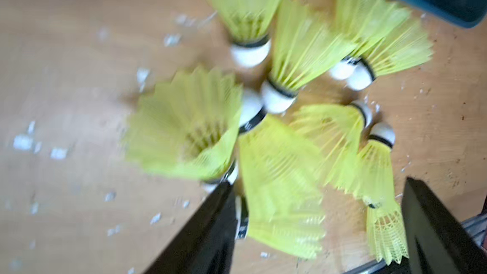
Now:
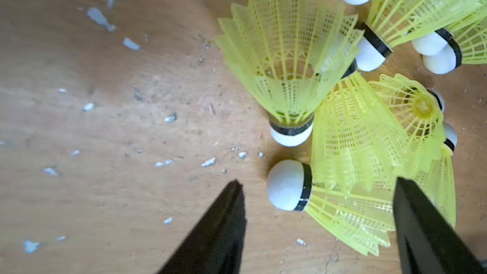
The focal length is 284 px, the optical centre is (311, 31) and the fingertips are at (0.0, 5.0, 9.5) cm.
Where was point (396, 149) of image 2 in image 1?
[320, 167]
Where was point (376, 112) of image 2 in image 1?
[294, 143]
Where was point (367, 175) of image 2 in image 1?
[297, 196]
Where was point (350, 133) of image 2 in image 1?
[276, 164]
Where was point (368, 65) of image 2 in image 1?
[279, 107]
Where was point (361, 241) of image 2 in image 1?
[300, 250]
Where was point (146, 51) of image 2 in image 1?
[73, 153]
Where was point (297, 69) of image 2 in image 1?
[215, 127]
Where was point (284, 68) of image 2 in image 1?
[203, 129]
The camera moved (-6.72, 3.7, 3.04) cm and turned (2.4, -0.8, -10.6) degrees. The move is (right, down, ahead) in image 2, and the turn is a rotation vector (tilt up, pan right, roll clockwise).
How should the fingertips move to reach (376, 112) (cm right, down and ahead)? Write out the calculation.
In image 1: (294, 143)
Lens distortion: small
With the camera's turn undone = (294, 143) rotated by (-2.4, 0.8, 10.6) degrees = (276, 152)
Parallax in x = 276 - 376 = -100 px
Pixels from centre = 276 - 311 = -35 px
Depth = (focal length × move right - pixels from centre × move ahead) / parallax = (284 × (-6.72) - (-35) × 3.04) / (-100) = (-1908.48 - (-106.4)) / (-100) = -1802.08 / (-100) = 18.0 cm
Right of the camera ≈ 4.1 cm
Down from the camera ≈ 4.8 cm
Offset = (right, down, depth) - fingertips = (4.1, 4.8, 18.0) - (0.0, 5.0, 9.5) = (4.1, -0.2, 8.5) cm
Is that point where the fingertips would close? no
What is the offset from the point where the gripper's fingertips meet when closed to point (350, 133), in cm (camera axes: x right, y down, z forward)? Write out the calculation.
In image 1: (276, 164)
Lens distortion: small
With the camera's turn undone = (276, 164) rotated by (-2.4, 0.8, 10.6) degrees = (254, 170)
Parallax in x = 254 - 350 = -96 px
Pixels from centre = 254 - 311 = -57 px
Depth = (focal length × move right - pixels from centre × move ahead) / parallax = (284 × (-6.72) - (-57) × 3.04) / (-96) = (-1908.48 - (-173.28)) / (-96) = -1735.2 / (-96) = 18.1 cm
Right of the camera ≈ 2.4 cm
Down from the camera ≈ 6.1 cm
Offset = (right, down, depth) - fingertips = (2.4, 6.1, 18.1) - (0.0, 5.0, 9.5) = (2.4, 1.1, 8.6) cm
Is that point where the fingertips would close? no
